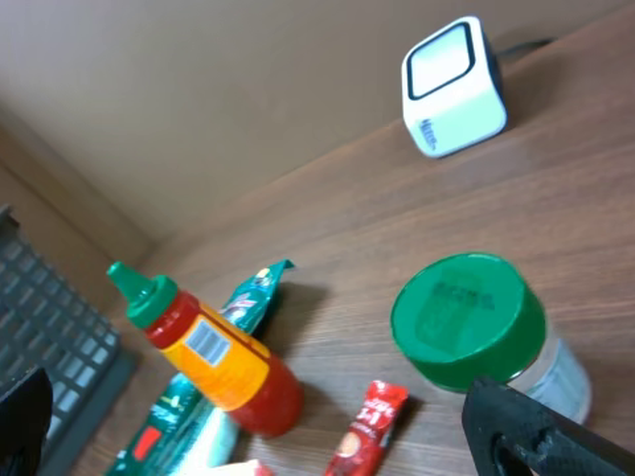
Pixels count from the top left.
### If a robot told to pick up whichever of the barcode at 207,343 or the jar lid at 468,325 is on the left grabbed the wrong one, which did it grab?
The jar lid

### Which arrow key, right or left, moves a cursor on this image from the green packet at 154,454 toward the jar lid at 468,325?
Right

